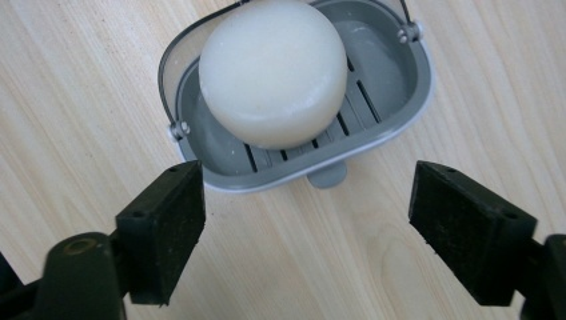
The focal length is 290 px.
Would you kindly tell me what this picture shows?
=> It shows a view from above of a smooth, rounded white object that looks like soap in a grey slotted dish with a thin wire handle, with black gripper jaws in the foreground over a light wood-grain surface.
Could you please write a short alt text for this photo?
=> A robot gripper's dark jaws are open near a grey slotted tray holding a rounded white object on a wood-grain surface.
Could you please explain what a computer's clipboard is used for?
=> It temporarily holds data that you copy or cut so that you can paste it somewhere else.
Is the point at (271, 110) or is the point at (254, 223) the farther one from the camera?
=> the point at (254, 223)
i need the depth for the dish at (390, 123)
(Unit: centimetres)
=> roughly 14.9 cm
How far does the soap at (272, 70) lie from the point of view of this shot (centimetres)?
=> roughly 13.3 cm
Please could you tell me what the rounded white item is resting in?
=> It is resting in a grey dish with slots in its base.
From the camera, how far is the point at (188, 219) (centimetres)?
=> roughly 8.1 cm
